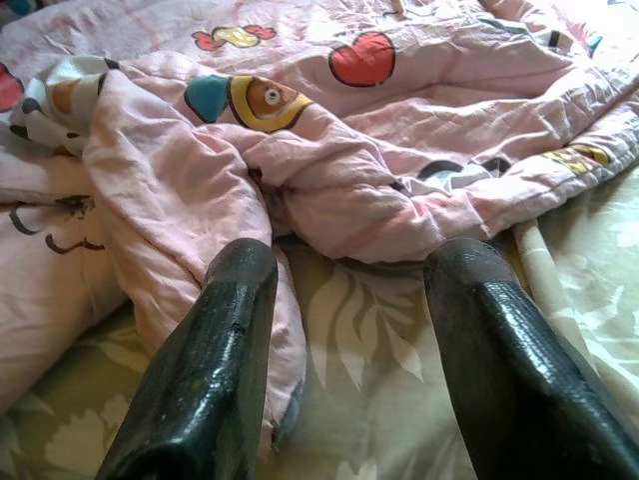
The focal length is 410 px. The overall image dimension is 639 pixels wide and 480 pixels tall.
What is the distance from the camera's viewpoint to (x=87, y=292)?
0.241 meters

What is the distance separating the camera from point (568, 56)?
1.451ft

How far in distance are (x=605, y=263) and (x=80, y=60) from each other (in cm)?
45.2

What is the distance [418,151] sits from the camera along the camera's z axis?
36.0 cm

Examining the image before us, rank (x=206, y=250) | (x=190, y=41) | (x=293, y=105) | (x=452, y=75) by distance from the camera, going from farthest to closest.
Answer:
(x=190, y=41) > (x=452, y=75) > (x=293, y=105) > (x=206, y=250)

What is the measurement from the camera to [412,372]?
24.8 cm

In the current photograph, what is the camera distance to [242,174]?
0.835 feet

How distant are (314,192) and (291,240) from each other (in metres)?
0.054

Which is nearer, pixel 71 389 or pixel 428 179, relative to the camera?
pixel 71 389

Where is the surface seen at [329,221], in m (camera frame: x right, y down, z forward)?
(0.007, -0.012, 0.259)

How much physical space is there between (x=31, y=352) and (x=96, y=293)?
0.045 metres

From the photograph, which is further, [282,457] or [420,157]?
[420,157]

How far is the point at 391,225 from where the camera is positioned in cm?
25.3

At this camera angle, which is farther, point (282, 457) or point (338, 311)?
point (338, 311)

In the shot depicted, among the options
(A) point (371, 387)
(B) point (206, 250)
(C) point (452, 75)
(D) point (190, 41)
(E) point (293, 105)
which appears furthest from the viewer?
(D) point (190, 41)

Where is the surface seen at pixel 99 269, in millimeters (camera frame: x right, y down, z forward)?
(-134, 17, 245)

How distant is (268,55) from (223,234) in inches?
9.90

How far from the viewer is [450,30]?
1.305ft

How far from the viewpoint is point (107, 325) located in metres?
0.253

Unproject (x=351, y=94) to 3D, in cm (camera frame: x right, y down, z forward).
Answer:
(3.2, -14.1, 38.7)

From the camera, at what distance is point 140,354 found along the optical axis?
0.812 feet

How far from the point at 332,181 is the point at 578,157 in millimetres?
241

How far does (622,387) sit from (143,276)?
0.280m
